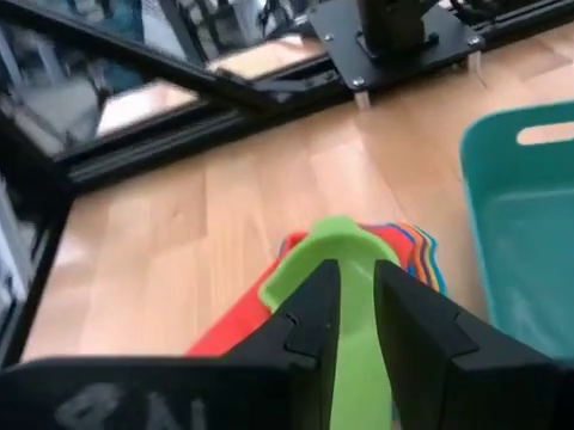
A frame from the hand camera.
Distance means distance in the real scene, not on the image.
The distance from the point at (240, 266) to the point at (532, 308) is 0.178 meters.
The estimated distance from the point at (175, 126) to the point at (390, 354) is 0.353 meters.
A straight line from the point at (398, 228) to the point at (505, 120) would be 0.097 meters long.
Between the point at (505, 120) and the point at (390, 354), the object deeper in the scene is the point at (505, 120).
